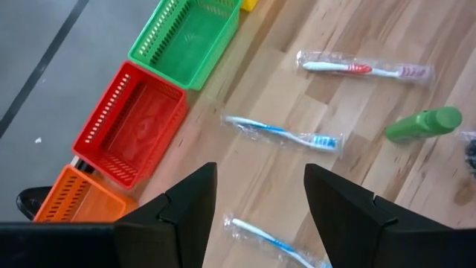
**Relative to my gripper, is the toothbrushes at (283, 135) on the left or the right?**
right

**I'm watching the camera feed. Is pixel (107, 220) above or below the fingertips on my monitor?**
below

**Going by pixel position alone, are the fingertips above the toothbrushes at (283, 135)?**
no

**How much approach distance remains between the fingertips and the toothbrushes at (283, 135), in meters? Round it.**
~0.23 meters

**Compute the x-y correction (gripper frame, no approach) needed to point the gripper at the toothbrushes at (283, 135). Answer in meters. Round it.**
right by 0.05 meters, down by 0.06 meters

